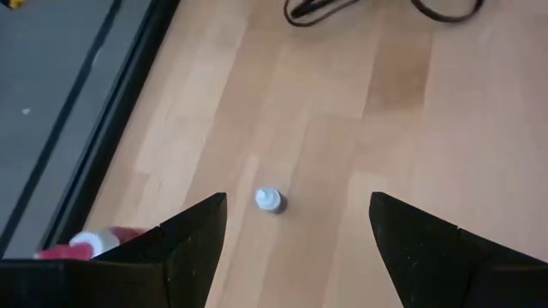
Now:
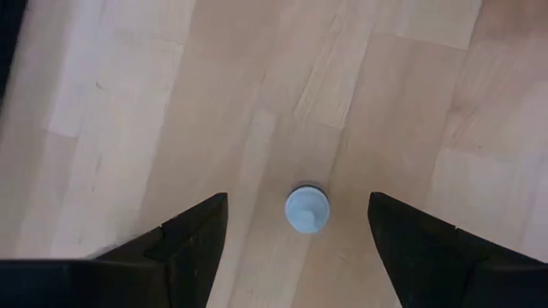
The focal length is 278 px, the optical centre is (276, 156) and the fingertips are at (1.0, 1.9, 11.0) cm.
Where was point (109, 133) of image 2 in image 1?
[168, 170]
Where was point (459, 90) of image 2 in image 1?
[359, 139]
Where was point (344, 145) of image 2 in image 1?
[297, 169]
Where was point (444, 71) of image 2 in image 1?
[350, 130]
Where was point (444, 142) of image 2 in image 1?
[353, 167]
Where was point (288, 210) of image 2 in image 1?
[257, 197]
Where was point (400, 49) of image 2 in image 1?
[326, 120]
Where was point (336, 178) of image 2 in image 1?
[294, 189]
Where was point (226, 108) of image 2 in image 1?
[233, 153]
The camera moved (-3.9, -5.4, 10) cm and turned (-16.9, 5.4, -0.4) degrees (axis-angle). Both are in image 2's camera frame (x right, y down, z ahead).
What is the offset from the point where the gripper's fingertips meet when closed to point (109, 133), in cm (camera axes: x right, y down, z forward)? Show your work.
Match in image 1: (168, 170)
Lens distortion: small
Corrected for the turn = (168, 170) rotated by (16.9, -5.4, 0.4) degrees = (133, 84)
Shift in y = 84 - 133 = -49 px
Pixels from centre = 84 - 156 = -72 px
Depth = (focal length * move down - pixels from centre * move ahead) / shift = (278 * (-5.4) - (-72) * 10) / (-49) = (-1501.2 - (-720)) / (-49) = -781.2 / (-49) = 15.9 cm
Right of the camera ~ -9.7 cm
Down from the camera ~ -1.4 cm
Offset = (right, down, depth) - fingertips = (-9.7, -1.4, 15.9) - (1.0, 1.9, 11.0) = (-10.7, -3.3, 4.9) cm
If I closed now, would that point be between the fingertips? no
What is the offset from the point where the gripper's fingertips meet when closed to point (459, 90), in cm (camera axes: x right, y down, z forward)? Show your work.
Match in image 1: (359, 139)
Lens distortion: small
Corrected for the turn = (359, 139) rotated by (16.9, -5.4, 0.4) degrees = (336, 55)
Shift in x = 336 - 459 = -123 px
Pixels from centre = 336 - 276 = 60 px
Depth = (focal length * move right - pixels from centre * move ahead) / shift = (278 * (-3.9) - 60 * 10) / (-123) = (-1084.2 - 600) / (-123) = -1684.2 / (-123) = 13.7 cm
Right of the camera = (x - centre x) * depth / focal length = (459 - 276) * 13.7 / 278 = 9.0 cm
Down from the camera = (y - centre y) * depth / focal length = (90 - 156) * 13.7 / 278 = -3.3 cm
Offset = (right, down, depth) - fingertips = (9.0, -3.3, 13.7) - (1.0, 1.9, 11.0) = (8.0, -5.2, 2.7) cm
If I closed now, would that point be between the fingertips? no
